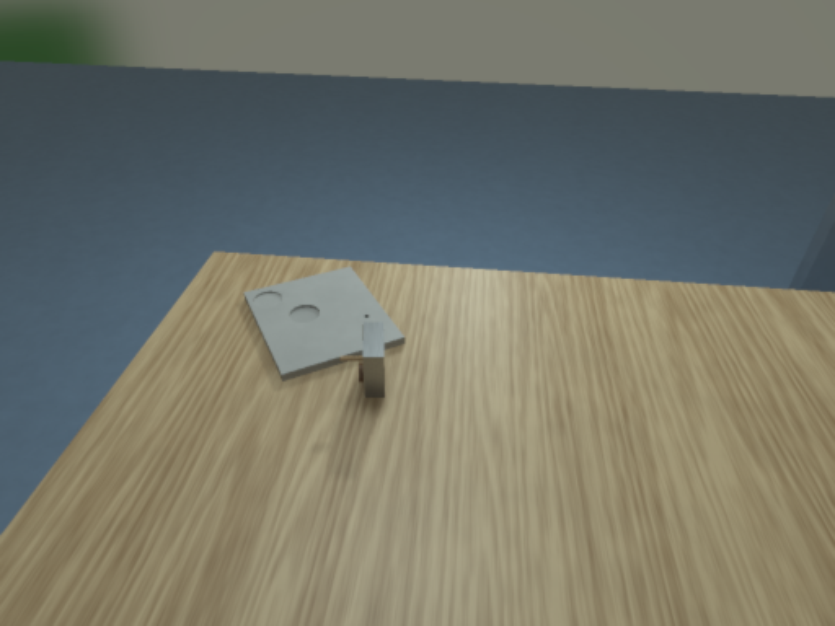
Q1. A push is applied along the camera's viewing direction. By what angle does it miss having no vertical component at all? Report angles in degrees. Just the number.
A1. 37

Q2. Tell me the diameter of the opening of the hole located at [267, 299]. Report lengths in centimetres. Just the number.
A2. 4

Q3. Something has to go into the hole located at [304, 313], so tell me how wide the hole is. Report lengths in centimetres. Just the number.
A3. 4

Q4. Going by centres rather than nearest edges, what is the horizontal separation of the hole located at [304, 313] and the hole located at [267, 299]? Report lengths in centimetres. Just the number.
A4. 7

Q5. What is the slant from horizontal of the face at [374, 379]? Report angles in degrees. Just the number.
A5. 90

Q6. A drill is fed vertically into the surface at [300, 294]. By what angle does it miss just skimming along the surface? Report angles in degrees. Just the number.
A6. 90

